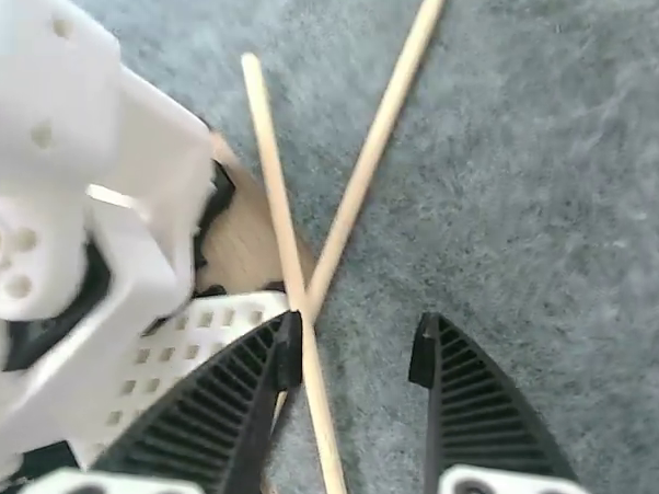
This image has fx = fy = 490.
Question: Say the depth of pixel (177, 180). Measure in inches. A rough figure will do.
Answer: 6in from the camera.

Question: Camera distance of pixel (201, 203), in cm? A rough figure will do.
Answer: Roughly 15cm from the viewpoint.

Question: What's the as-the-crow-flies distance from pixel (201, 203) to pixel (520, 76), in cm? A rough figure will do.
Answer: Around 10cm, point to point.

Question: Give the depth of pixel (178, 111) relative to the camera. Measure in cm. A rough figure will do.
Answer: Approximately 13cm.

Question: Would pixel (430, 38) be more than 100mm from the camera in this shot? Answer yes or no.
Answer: yes

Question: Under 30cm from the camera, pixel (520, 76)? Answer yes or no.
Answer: yes

